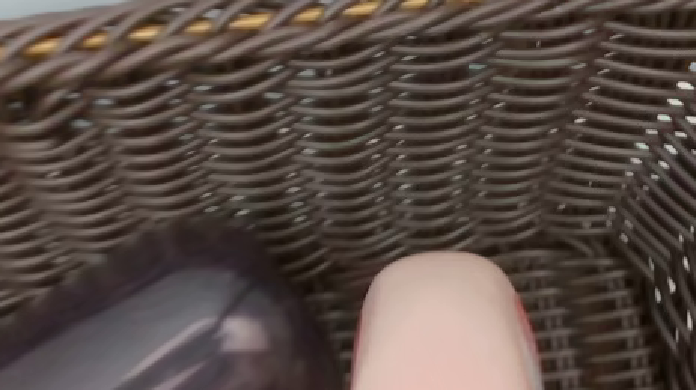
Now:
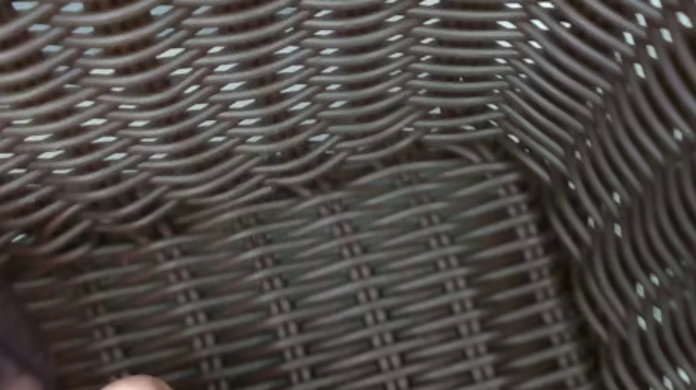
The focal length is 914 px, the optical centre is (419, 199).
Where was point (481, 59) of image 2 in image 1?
[612, 170]
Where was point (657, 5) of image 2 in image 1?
out of view
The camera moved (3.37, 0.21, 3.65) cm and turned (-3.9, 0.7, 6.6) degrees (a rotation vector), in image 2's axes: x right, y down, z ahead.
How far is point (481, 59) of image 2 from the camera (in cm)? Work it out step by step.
Match in image 1: (612, 170)
Lens distortion: small
Corrected for the turn = (612, 170) rotated by (3.9, -0.7, -6.6) degrees = (593, 86)
Parallax in x = 593 - 481 = 112 px
Pixels from centre = 593 - 419 = 174 px
Depth = (focal length * move right - pixels from centre * move ahead) / parallax = (914 * 3.37 - 174 * 3.65) / 112 = (3080.18 - 635.1) / 112 = 2445.08 / 112 = 21.8 cm
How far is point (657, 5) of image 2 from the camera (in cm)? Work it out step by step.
Match in image 1: out of view, so can't triangulate
Depth by eye: about 17.9 cm
